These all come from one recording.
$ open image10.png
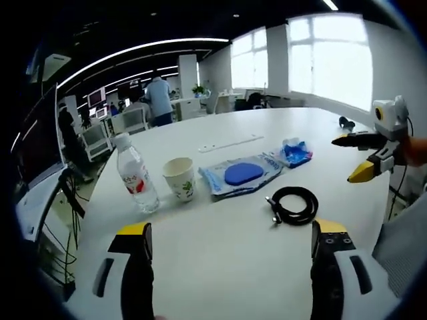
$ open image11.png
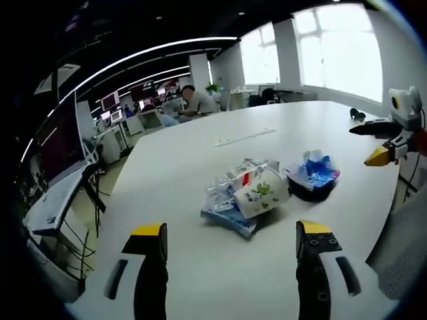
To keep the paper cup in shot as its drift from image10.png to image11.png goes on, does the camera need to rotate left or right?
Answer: right
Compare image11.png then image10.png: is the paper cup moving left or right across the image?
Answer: left
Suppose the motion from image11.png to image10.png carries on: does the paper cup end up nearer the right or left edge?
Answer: left
